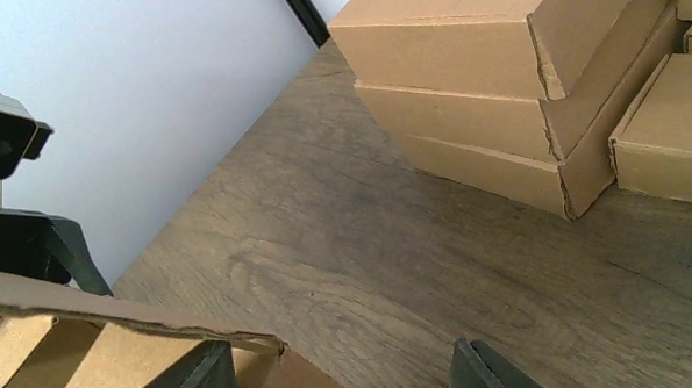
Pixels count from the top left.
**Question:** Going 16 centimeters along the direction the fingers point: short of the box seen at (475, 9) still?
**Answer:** Yes.

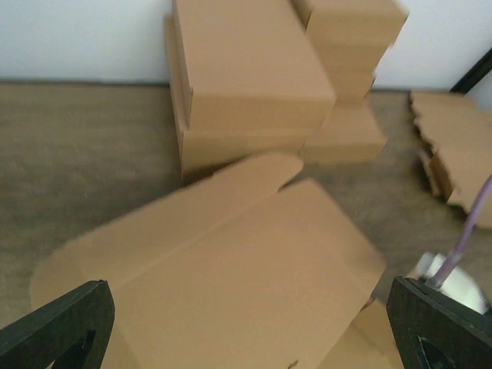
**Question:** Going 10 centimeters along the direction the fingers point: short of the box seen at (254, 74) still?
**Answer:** Yes.

